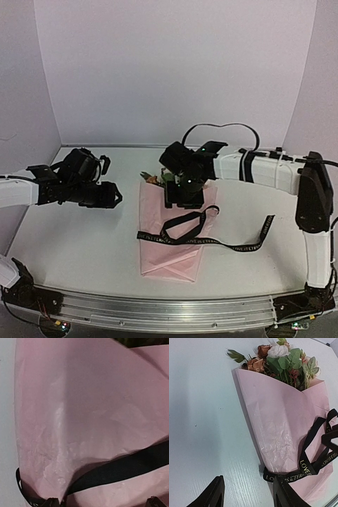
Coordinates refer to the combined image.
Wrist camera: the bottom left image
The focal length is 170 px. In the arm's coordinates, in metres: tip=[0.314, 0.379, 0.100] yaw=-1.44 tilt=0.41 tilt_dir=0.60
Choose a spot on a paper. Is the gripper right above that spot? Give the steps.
Paper: pixel (95, 394)
Spot straight below the gripper: (118, 465)
Offset right in the image ≈ -0.019 m
Offset up in the image ≈ 0.067 m
Image right, in the arm's axes = (cos(yaw), sin(yaw)) = (cos(-1.44), sin(-1.44)) = (0.130, -0.991)
Image up, in the arm's axes = (-sin(yaw), cos(yaw)) = (0.991, 0.130)
Move = offset right × image right + offset up × image up = -0.019 × (0.130, -0.991) + 0.067 × (0.991, 0.130) = (0.064, 0.028) m
Target = tip + move = (0.314, 0.379) + (0.064, 0.028) = (0.378, 0.407) m
Length of the move = √(0.064² + 0.028²) = 0.070 m
Lined up (within 0.02 m)? 0.070 ≥ 0.02, so no
